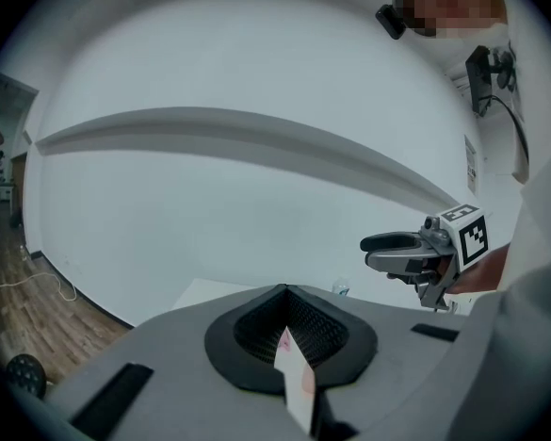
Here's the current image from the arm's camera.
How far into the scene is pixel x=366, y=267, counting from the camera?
That's 735 millimeters.
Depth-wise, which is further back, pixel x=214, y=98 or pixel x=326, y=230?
It's pixel x=326, y=230.
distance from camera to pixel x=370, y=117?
Roughly 487 millimeters.
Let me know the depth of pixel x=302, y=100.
Its depth is about 463 millimeters.
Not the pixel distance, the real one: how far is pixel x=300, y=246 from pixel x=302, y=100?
About 655 millimeters.
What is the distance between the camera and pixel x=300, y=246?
Close to 689 millimeters.
